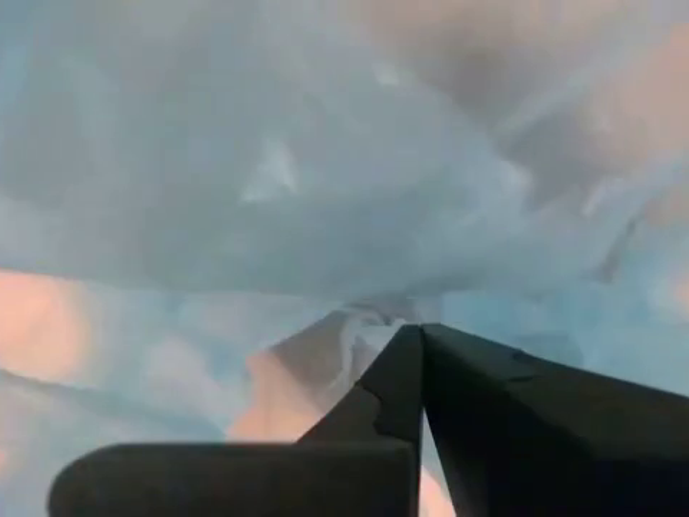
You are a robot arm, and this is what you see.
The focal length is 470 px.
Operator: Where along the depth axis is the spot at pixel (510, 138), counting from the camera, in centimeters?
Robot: The range from the camera to the spot at pixel (510, 138) is 16.4 cm.
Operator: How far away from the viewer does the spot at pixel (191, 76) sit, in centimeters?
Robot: The range from the camera to the spot at pixel (191, 76) is 17.6 cm.
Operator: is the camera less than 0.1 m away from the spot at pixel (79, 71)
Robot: no
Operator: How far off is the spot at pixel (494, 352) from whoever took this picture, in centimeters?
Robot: From where the picture was taken, the spot at pixel (494, 352) is about 8.3 cm away.
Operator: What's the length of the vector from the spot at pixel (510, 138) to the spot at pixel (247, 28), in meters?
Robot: The estimated distance from the spot at pixel (247, 28) to the spot at pixel (510, 138) is 0.103 m.
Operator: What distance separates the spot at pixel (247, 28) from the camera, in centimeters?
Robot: Seen from the camera, the spot at pixel (247, 28) lies at a depth of 16.9 cm.
